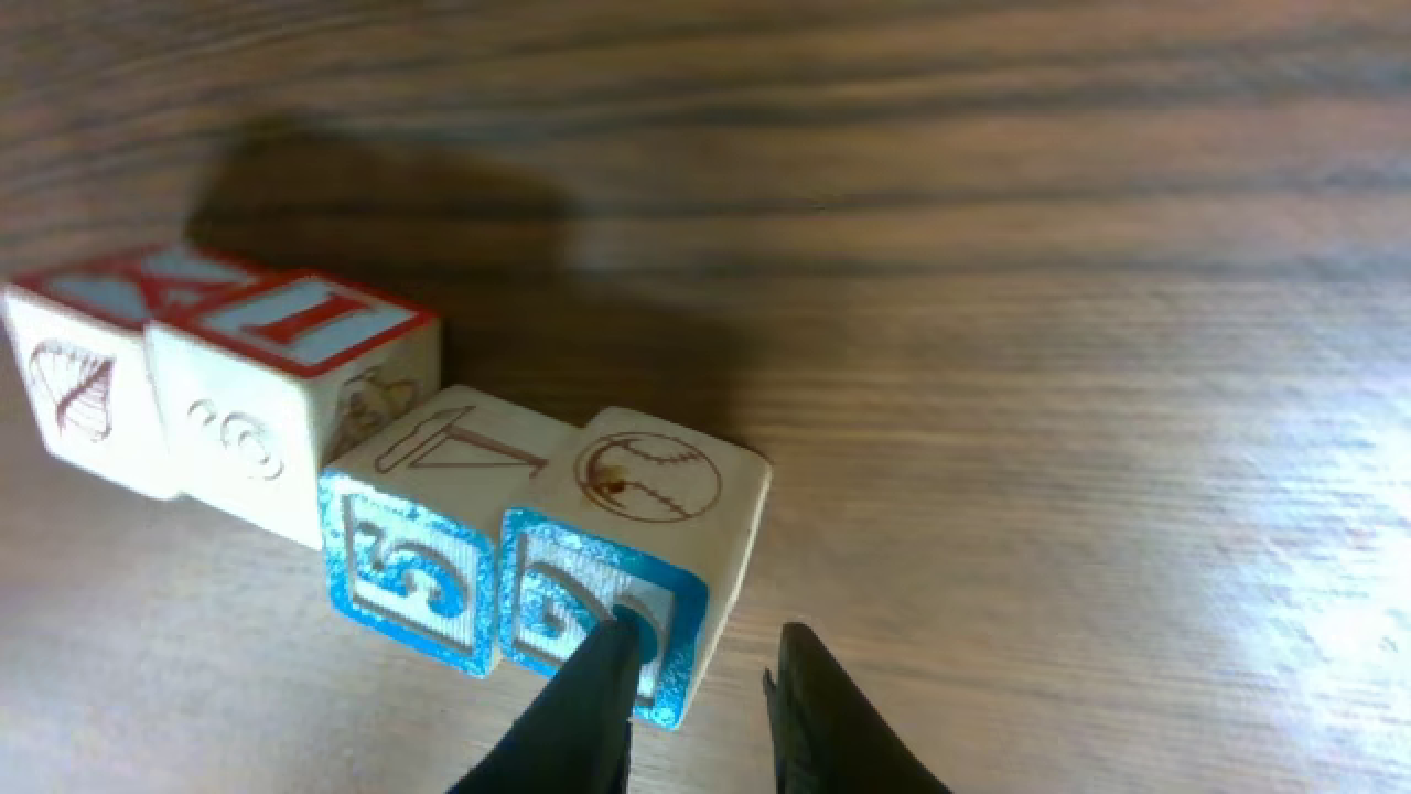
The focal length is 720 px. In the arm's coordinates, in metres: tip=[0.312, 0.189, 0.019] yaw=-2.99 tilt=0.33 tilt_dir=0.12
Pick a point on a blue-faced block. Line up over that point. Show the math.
Blue-faced block: at (413, 492)
Going straight down, the gripper lands at: (697, 657)
Offset right in the image ≈ -0.041 m
Offset up in the image ≈ 0.018 m
Image right, in the arm's axes = (cos(yaw), sin(yaw)) = (cos(-2.99), sin(-2.99)) = (-0.989, -0.151)
Image up, in the arm's axes = (-sin(yaw), cos(yaw)) = (0.151, -0.989)
Move = offset right × image right + offset up × image up = -0.041 × (-0.989, -0.151) + 0.018 × (0.151, -0.989) = (0.043, -0.012) m
Target = tip + move = (0.312, 0.189) + (0.043, -0.012) = (0.355, 0.177) m
Distance to move = √(0.043² + (-0.012)²) = 0.045 m
Lined up to begin with (within 0.02 m)? 0.045 ≥ 0.02, so no
